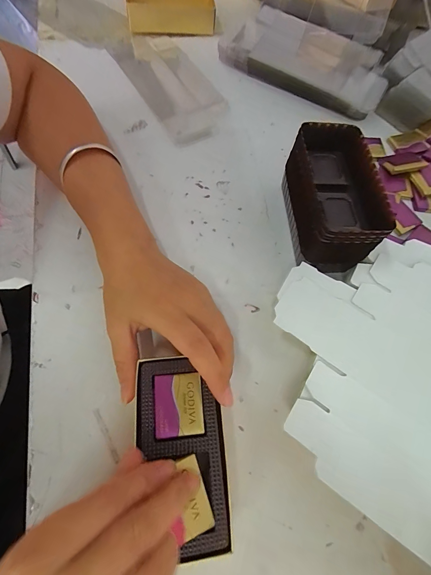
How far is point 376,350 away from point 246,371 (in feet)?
0.331

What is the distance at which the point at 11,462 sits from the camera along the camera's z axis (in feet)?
0.987

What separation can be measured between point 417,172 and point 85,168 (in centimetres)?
33.6

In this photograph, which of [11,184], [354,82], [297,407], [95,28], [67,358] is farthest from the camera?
[11,184]

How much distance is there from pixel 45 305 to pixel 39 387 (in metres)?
0.066

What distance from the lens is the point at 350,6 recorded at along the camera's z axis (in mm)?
380

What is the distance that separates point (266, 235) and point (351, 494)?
213 mm

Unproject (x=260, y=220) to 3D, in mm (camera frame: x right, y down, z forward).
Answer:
(46, -68, 302)

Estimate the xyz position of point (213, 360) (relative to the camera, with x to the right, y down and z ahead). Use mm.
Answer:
(-1, 45, 183)

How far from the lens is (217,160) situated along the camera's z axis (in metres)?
0.328

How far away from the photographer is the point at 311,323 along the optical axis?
0.237 meters

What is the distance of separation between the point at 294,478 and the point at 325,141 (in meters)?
0.276

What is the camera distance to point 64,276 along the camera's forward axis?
0.861ft

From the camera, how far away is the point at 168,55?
0.399m

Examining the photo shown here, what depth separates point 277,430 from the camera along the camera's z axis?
0.736ft

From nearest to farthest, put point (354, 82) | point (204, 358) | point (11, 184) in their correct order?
point (204, 358)
point (354, 82)
point (11, 184)

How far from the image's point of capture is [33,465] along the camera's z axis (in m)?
0.205

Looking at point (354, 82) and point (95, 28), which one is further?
point (95, 28)

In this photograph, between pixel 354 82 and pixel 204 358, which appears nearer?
pixel 204 358

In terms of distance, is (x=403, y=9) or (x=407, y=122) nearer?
(x=407, y=122)

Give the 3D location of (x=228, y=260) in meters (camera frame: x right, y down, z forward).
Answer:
(0.012, -0.026, 0.279)

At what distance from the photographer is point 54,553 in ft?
0.408

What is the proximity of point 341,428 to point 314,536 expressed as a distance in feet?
0.244
